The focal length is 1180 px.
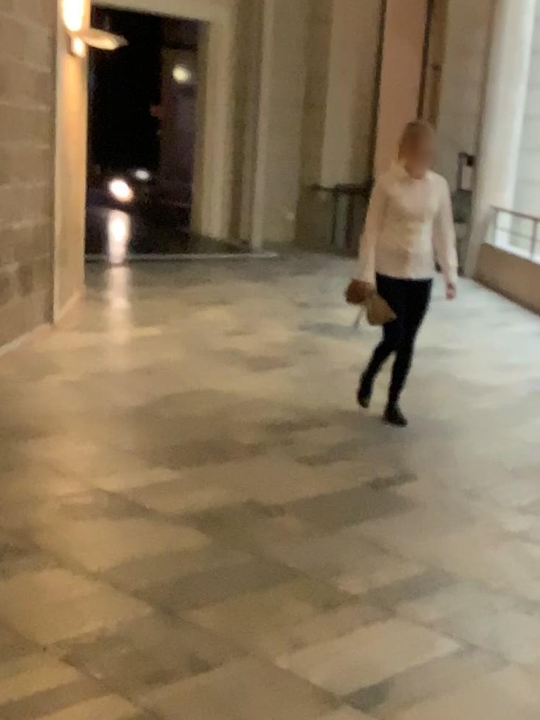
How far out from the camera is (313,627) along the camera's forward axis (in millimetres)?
3696

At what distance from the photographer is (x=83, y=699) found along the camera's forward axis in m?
3.14

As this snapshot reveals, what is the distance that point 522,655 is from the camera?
358 centimetres

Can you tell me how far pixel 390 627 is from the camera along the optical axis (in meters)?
3.73

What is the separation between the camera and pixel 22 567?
4085 millimetres

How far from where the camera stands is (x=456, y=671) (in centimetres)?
343
